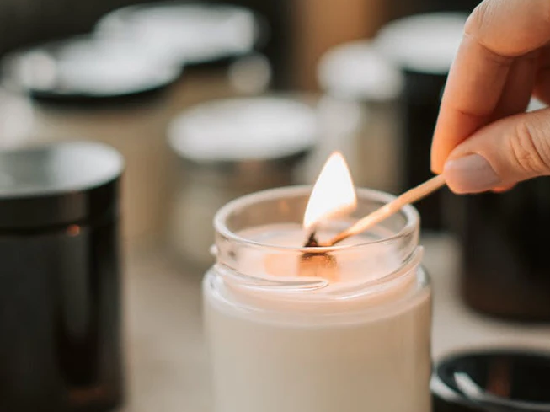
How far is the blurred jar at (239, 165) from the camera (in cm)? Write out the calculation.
Opposite edges: (203, 103), (203, 269)
True size ≈ 6.4 cm
Size in pixels = 269 - 103 = 166 px
Focal length ≈ 1890 px
Depth = focal length * true size / size in pixels = 1890 * 6.4 / 166 = 72.9 cm
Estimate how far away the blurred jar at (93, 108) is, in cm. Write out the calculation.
Opposite edges: (129, 41), (130, 236)
True size ≈ 7.9 cm
Size in pixels = sqrt((130 - 129)^2 + (236 - 41)^2) = 195 px
Depth = focal length * true size / size in pixels = 1890 * 7.9 / 195 = 76.6 cm
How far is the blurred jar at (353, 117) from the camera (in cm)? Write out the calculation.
Opposite edges: (372, 43), (356, 185)
True size ≈ 6.0 cm
Size in pixels = sqrt((372 - 356)^2 + (185 - 43)^2) = 143 px
Depth = focal length * true size / size in pixels = 1890 * 6.0 / 143 = 79.3 cm
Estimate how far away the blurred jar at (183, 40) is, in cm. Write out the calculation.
Opposite edges: (102, 17), (269, 84)
True size ≈ 8.2 cm
Size in pixels = sqrt((269 - 102)^2 + (84 - 17)^2) = 180 px
Depth = focal length * true size / size in pixels = 1890 * 8.2 / 180 = 86.1 cm
